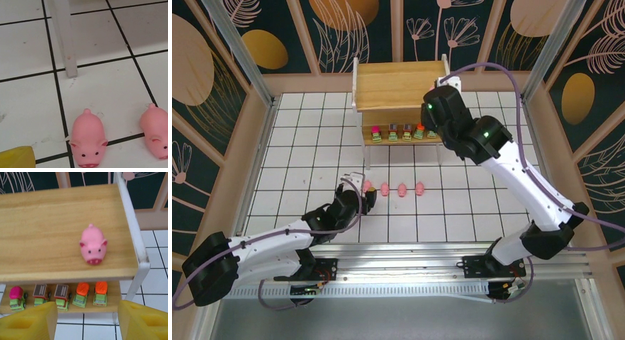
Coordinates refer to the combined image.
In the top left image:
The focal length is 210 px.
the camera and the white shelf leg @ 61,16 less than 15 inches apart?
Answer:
yes
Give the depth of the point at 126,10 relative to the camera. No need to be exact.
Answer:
12 inches
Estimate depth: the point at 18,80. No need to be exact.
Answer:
10 inches
